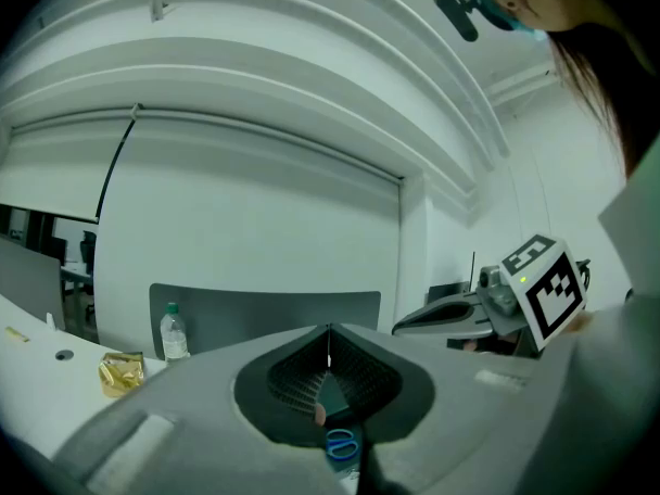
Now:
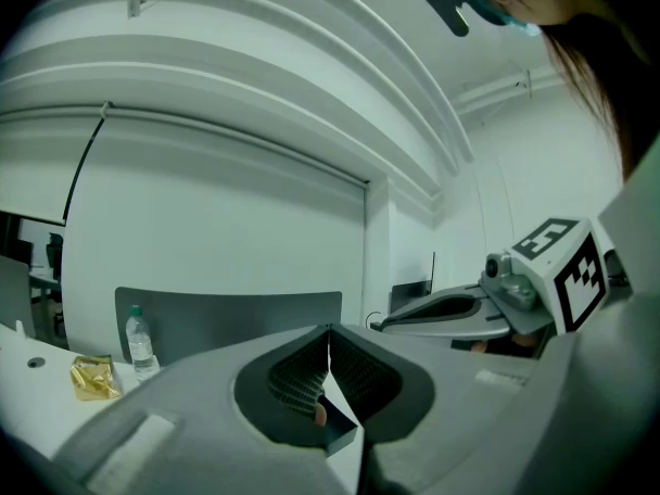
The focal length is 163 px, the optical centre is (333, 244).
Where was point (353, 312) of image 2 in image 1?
[386, 312]
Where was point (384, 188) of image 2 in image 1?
[420, 184]
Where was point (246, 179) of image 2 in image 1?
[281, 176]
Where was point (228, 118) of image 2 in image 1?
[260, 116]
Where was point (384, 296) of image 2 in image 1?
[420, 297]
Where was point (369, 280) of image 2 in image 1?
[404, 280]
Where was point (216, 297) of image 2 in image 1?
[254, 295]
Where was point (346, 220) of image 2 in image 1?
[381, 218]
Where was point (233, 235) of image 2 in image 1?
[269, 232]
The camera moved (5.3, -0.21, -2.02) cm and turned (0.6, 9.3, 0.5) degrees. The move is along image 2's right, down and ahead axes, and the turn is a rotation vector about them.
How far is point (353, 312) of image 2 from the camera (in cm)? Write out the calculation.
Same point in image 1: (386, 312)
Lens distortion: small
Corrected for the turn = (386, 312) rotated by (-0.6, -9.3, -0.5) degrees = (359, 311)
Disparity in x = 359 - 353 = 6 px, too small to triangulate
Depth: about 111.9 cm
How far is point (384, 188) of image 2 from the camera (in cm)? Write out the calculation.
Same point in image 1: (420, 184)
Lens distortion: too large to triangulate
Depth: about 117.6 cm
